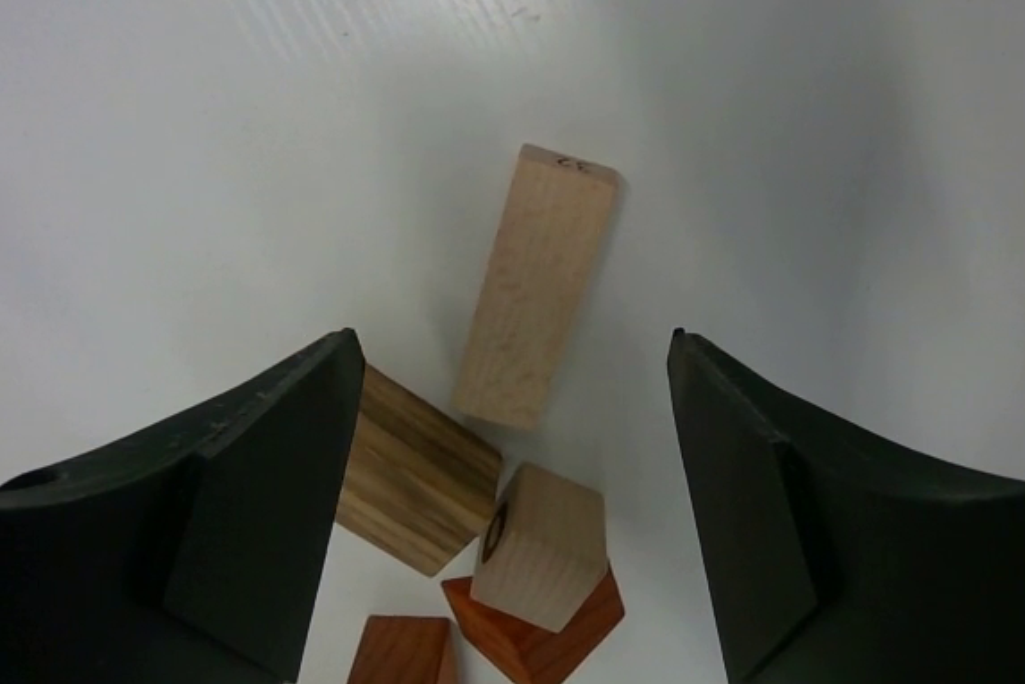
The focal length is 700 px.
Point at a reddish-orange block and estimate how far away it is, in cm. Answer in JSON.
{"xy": [533, 658], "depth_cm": 21.6}
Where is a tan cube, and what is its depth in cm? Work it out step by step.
Position in the image: (542, 559)
Edges: (517, 617), (575, 484)
Size in pixels = sqrt((575 - 517)**2 + (617 - 484)**2) = 145 px
True size ~ 4.1 cm
Depth = focal length * true size / size in pixels = 700 * 4.1 / 145 = 19.8 cm
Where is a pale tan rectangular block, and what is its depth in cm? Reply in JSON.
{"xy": [562, 197], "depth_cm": 16.9}
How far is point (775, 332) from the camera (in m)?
0.193
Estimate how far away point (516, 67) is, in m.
0.168
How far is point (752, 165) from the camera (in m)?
0.175
